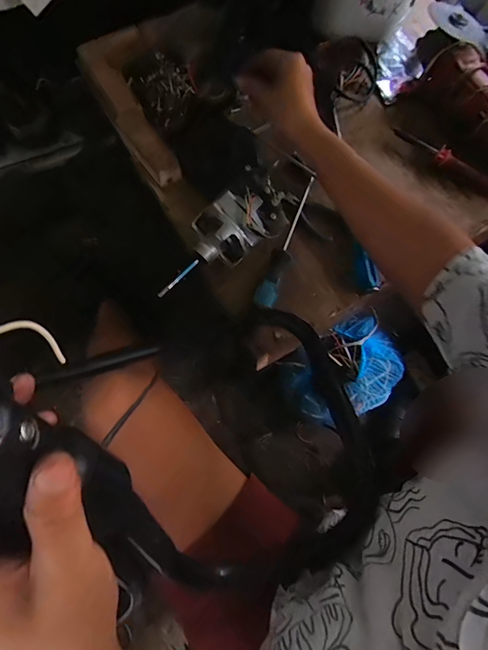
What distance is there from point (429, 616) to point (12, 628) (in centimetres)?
22.4

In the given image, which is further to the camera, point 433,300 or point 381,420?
point 381,420

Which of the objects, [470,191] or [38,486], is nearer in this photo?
[38,486]

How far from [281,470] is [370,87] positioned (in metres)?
0.717

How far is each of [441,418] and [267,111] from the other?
585 millimetres

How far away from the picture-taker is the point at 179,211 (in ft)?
1.849

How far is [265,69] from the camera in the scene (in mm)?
424

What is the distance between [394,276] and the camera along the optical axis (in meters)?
0.454

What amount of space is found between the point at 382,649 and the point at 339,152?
43.3 cm

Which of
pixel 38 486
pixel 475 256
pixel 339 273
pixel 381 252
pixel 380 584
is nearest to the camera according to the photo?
pixel 38 486

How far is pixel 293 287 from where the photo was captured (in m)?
0.531

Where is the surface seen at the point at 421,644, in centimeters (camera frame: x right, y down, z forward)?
(10.1, 18.1, 21.6)

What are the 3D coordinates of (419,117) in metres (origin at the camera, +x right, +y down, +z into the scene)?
(0.289, -0.341, 0.628)

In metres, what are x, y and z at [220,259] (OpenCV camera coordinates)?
(-0.031, -0.086, 0.498)

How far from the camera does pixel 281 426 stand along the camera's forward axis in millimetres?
784

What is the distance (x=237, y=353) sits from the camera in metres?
0.770

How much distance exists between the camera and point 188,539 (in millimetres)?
417

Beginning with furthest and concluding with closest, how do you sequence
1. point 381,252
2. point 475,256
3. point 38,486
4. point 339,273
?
point 339,273 → point 381,252 → point 475,256 → point 38,486

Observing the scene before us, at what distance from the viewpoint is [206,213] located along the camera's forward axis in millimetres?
476

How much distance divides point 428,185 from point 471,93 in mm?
139

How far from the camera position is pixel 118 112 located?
591mm

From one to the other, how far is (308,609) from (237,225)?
38.6 cm

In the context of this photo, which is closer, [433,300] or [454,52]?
[433,300]
